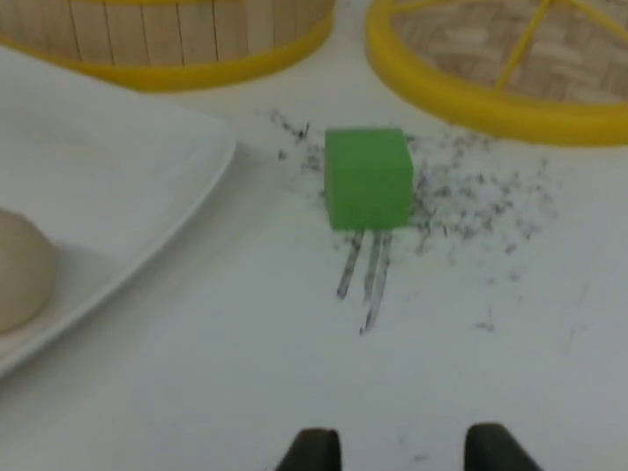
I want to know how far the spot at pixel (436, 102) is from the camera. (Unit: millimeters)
434 mm
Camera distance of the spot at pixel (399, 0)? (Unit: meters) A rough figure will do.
0.51 m
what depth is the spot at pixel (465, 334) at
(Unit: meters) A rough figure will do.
0.30 m
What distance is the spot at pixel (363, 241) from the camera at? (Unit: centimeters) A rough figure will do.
35 cm
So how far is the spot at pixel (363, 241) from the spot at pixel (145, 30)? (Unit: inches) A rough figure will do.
7 in
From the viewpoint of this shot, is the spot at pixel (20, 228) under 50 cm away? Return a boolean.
True
